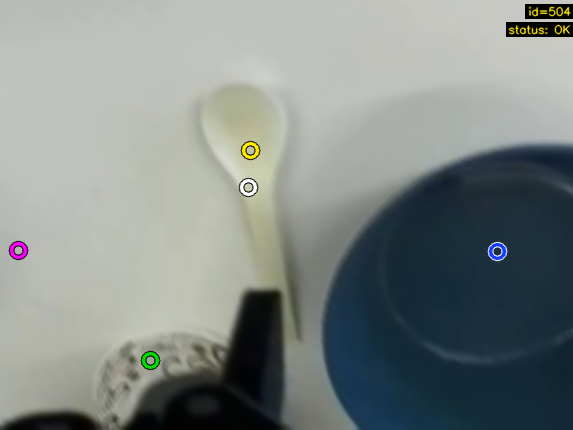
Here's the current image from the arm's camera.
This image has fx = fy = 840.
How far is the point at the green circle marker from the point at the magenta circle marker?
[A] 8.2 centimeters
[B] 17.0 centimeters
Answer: A
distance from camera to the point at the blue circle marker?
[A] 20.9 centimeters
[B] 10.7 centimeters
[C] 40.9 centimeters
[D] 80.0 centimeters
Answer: C
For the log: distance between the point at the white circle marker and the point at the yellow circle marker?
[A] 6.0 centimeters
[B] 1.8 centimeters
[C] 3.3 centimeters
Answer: B
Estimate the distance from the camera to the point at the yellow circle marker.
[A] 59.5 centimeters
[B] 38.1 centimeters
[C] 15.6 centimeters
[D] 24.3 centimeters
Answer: B
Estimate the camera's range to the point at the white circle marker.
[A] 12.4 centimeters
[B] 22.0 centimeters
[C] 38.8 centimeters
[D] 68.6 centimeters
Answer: C
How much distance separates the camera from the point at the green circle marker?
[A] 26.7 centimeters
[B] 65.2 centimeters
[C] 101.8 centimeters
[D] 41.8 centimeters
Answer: D
